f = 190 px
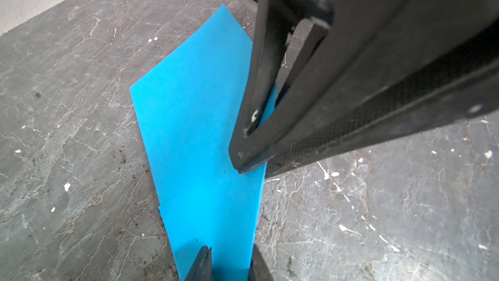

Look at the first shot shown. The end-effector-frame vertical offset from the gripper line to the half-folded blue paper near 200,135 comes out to 4 centimeters up.
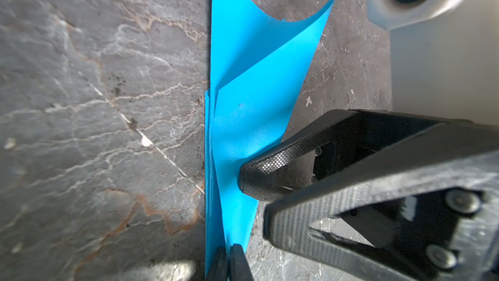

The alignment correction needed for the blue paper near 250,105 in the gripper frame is 1 centimeter to the right and 6 centimeters up.
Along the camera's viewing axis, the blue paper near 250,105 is 11 centimeters out.
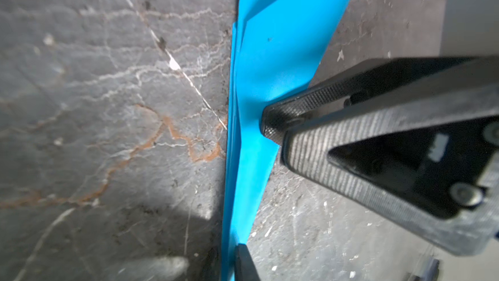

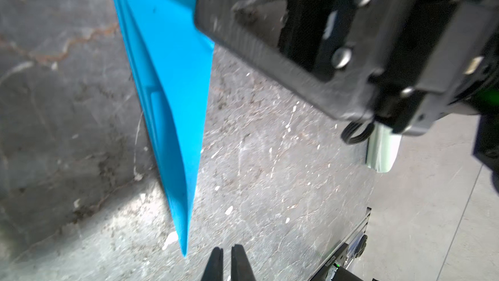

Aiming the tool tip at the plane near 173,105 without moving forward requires 3 centimeters to the left and 6 centimeters up.
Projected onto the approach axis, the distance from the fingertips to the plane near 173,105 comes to 5 centimeters.
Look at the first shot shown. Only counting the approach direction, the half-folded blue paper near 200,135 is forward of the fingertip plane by 6 centimeters.
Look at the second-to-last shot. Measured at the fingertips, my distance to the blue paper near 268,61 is 10 centimeters.
